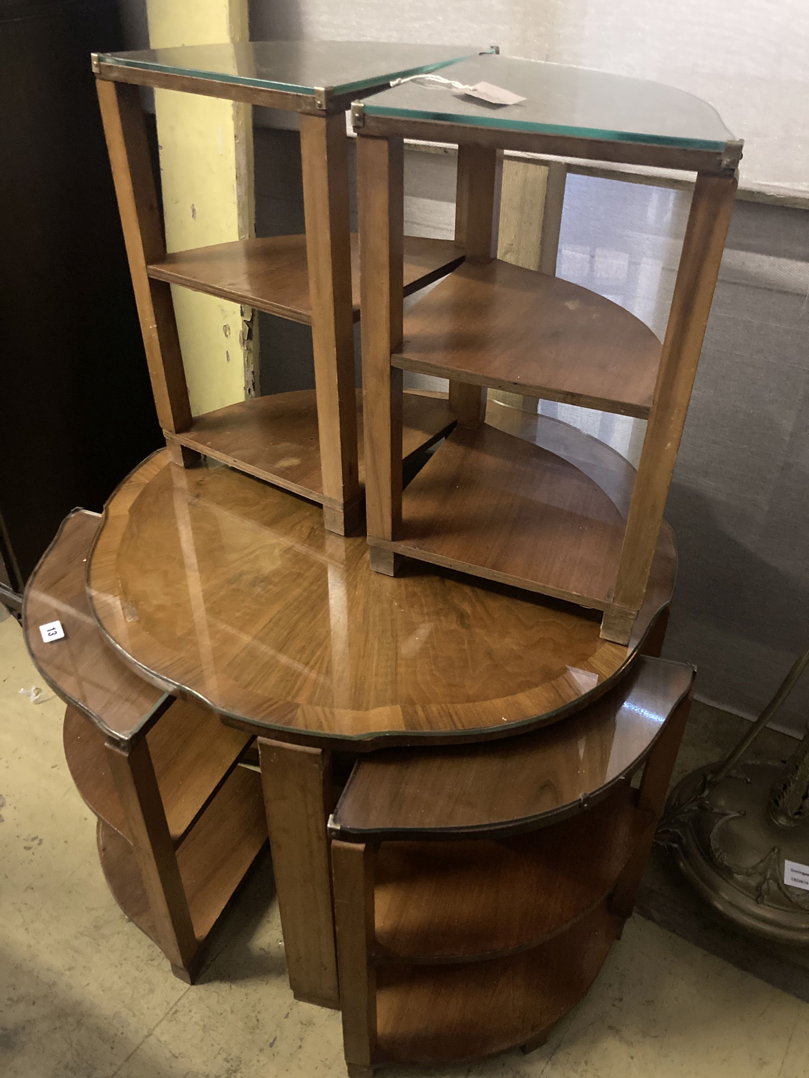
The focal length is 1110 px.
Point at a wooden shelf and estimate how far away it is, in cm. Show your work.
Pixel: (513, 768)
Opposite edges: (332, 833), (691, 684)
Apparent size = sqrt((691 - 332)**2 + (833 - 684)**2) = 389 px
Physical size ~ 41.2 cm
Distance = focal length * physical size / apparent size = 1110 * 41.2 / 389 = 117.6 cm
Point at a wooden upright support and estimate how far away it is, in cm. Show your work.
Pixel: (672, 395)
Opposite edges: (617, 640), (717, 178)
Apparent size = sqrt((717 - 617)**2 + (640 - 178)**2) = 473 px
Physical size ~ 44.9 cm
Distance = focal length * physical size / apparent size = 1110 * 44.9 / 473 = 105.4 cm
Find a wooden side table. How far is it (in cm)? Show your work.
Pixel: (338, 648)
Opposite edges: (92, 613), (623, 678)
Apparent size = sqrt((623 - 92)**2 + (678 - 613)**2) = 535 px
Physical size ~ 62.2 cm
Distance = focal length * physical size / apparent size = 1110 * 62.2 / 535 = 129.1 cm
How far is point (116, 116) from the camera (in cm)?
127.7
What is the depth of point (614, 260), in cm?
161.1
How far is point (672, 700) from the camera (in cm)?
126.8
